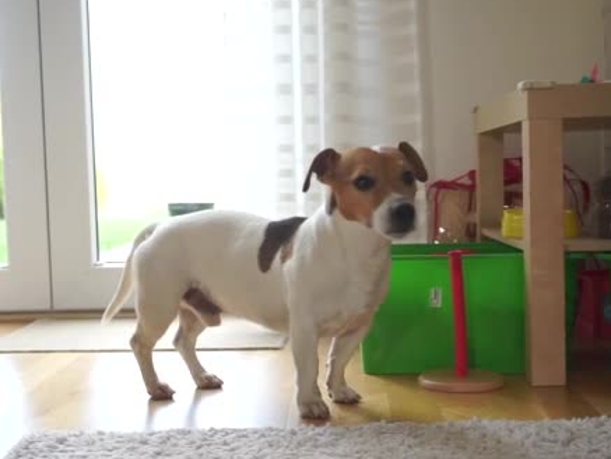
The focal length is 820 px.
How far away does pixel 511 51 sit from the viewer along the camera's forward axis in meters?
2.58

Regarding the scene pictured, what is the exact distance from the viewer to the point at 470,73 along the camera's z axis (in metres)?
2.60

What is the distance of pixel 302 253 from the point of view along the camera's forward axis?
1625 mm

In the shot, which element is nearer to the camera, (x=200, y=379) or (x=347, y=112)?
(x=200, y=379)

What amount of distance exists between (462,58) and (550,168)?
0.90 meters

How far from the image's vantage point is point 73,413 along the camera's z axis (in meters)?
1.64

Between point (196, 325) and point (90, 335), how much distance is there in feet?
2.26

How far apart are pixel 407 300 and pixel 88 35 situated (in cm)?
155

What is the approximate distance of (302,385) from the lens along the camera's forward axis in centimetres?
160

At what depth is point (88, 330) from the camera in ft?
8.28

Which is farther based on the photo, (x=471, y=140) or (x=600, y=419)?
(x=471, y=140)

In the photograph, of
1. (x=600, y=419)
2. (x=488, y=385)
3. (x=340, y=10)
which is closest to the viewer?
(x=600, y=419)

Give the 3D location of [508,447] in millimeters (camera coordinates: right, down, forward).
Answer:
(329, 353, 1344)

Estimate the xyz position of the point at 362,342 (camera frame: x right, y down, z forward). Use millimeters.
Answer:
(136, 267, 1955)

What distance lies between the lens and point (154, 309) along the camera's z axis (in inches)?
68.4

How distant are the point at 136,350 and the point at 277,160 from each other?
88 cm

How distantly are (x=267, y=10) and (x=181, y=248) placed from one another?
3.22ft

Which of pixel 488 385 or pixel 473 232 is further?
pixel 473 232

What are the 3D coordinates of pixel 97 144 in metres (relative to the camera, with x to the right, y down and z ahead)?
(-0.73, -0.29, 2.86)

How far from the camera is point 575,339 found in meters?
2.25

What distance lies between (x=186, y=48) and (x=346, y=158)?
1.36 metres

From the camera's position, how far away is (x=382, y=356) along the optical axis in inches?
76.4

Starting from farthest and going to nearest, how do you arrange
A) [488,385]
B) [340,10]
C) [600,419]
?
[340,10], [488,385], [600,419]
